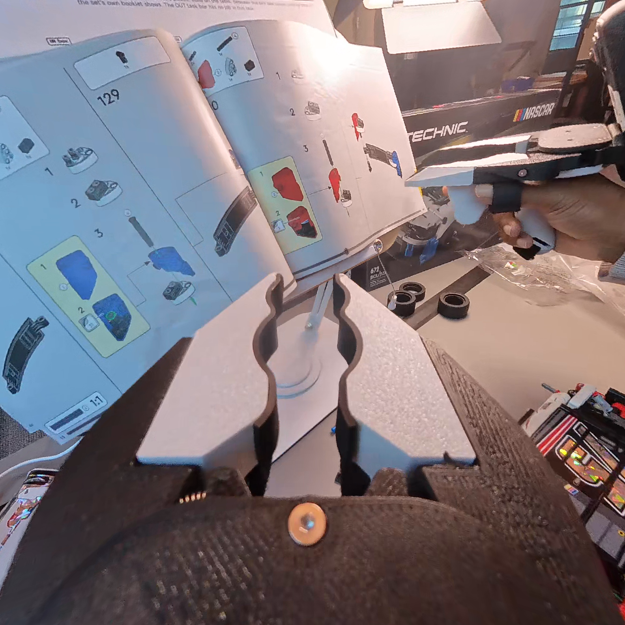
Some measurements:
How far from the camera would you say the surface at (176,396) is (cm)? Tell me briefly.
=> Along the camera's viewing axis, the surface at (176,396) is 7.6 cm out.
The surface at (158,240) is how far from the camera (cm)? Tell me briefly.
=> The camera is separated from the surface at (158,240) by 20.5 cm.
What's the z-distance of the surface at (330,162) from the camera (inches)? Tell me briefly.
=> The surface at (330,162) has a depth from the camera of 10.8 in.
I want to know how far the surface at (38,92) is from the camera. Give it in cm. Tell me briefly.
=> Along the camera's viewing axis, the surface at (38,92) is 16.8 cm out.
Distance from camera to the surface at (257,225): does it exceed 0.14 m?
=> yes
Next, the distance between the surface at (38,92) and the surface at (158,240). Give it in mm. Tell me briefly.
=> From the surface at (38,92) to the surface at (158,240) it is 94 mm.
